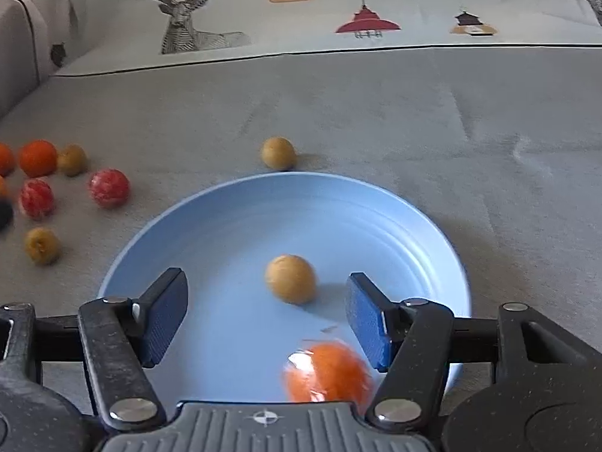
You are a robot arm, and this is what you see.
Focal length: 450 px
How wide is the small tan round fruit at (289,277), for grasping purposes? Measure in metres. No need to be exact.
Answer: Roughly 0.03 metres.
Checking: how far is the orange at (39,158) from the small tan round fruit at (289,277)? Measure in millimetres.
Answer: Roughly 274 millimetres.
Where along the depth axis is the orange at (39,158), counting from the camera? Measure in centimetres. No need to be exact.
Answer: Roughly 38 centimetres.
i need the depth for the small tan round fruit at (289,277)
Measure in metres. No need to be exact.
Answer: Roughly 0.24 metres.
